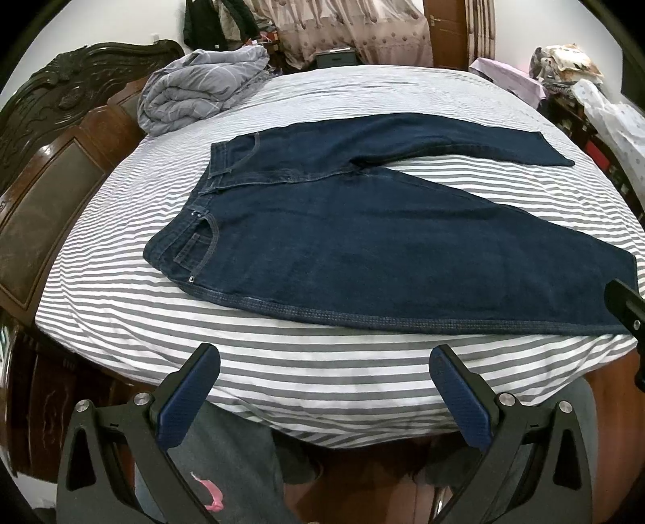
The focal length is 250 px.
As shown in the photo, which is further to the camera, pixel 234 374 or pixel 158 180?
pixel 158 180

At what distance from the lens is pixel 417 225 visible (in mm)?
300

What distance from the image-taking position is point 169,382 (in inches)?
2.89

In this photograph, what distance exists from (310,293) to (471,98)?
896mm

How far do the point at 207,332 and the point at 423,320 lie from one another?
0.802 feet

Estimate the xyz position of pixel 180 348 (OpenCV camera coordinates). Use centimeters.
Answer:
(-17.8, 9.5, 26.0)

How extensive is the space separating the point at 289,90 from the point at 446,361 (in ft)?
3.397

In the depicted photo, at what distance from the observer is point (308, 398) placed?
0.222 m

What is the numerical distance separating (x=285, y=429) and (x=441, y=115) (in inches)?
28.62

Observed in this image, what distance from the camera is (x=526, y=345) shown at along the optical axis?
20.5 cm

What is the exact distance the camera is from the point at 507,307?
226mm

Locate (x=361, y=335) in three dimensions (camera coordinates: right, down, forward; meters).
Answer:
(0.038, 0.065, 0.244)

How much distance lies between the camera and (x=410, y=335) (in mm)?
237

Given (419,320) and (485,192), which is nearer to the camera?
(419,320)

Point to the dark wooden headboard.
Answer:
(44, 169)

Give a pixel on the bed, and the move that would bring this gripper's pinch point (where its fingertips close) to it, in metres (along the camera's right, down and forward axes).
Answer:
[281,362], offset (-0.043, 0.059, 0.110)

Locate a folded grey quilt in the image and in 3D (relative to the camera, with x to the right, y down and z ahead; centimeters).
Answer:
(196, 88), at (-50.3, -72.7, 68.0)

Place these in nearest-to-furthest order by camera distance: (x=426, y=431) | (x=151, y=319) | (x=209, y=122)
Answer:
(x=426, y=431) → (x=151, y=319) → (x=209, y=122)

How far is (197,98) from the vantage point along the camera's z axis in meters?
0.719

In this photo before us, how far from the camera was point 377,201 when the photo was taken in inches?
13.00
